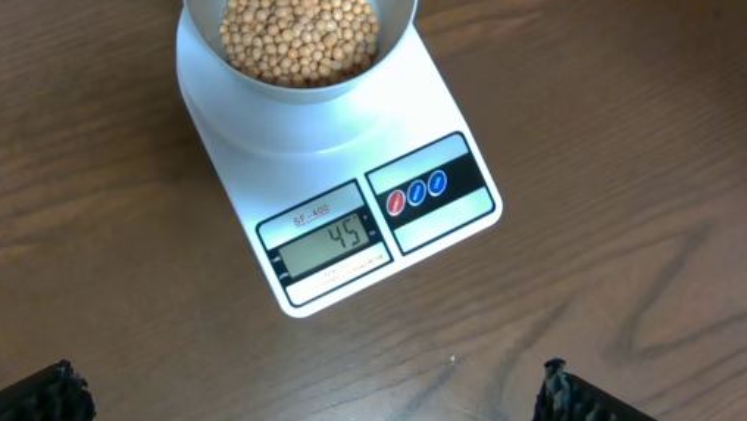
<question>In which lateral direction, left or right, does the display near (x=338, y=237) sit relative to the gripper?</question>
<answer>right</answer>
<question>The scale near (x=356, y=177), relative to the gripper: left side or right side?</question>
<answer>right</answer>
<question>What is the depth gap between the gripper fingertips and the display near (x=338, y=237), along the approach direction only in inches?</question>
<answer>around 7.3 inches</answer>
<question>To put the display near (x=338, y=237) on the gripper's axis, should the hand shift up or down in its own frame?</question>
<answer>down</answer>
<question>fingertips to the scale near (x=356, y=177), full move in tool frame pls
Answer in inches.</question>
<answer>right: 1.0 inches, down: 1.0 inches, forward: 8.0 inches</answer>
